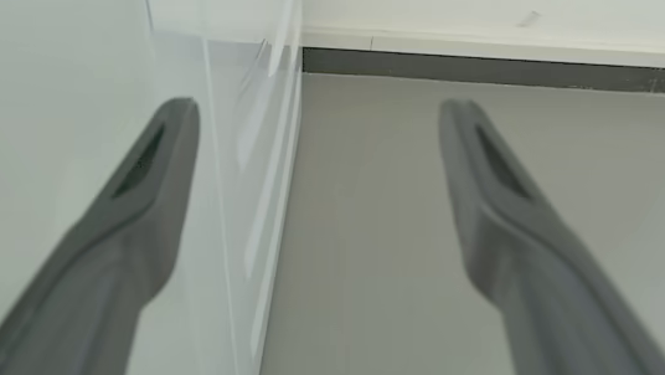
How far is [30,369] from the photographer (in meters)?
0.07

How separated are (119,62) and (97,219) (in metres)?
0.12

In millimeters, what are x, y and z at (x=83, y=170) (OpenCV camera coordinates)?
(-90, -6, 220)

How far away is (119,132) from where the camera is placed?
0.21m

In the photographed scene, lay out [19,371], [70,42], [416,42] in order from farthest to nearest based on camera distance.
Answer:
[416,42] > [70,42] > [19,371]

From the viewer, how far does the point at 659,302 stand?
642mm

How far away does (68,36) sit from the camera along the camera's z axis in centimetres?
17.9

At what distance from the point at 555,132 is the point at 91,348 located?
2.724 feet

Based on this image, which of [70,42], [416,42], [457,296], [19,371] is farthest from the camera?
[416,42]

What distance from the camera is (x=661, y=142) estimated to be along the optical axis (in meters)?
0.82

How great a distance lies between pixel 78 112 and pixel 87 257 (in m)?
0.14

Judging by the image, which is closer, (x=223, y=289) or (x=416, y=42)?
(x=223, y=289)

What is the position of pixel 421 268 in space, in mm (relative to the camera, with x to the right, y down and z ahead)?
(92, 82, 668)

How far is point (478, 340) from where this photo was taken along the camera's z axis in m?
0.60

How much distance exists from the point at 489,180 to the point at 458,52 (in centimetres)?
79.9

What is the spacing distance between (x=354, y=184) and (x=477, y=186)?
26.13 inches

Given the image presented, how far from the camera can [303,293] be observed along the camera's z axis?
645 mm

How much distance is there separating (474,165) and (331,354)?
52.4cm

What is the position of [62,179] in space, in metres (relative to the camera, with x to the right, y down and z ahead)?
(-0.099, -0.003, 0.224)

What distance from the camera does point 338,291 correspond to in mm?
647

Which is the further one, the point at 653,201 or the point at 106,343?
the point at 653,201

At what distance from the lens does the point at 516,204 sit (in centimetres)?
8.8

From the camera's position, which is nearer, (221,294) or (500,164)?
(500,164)
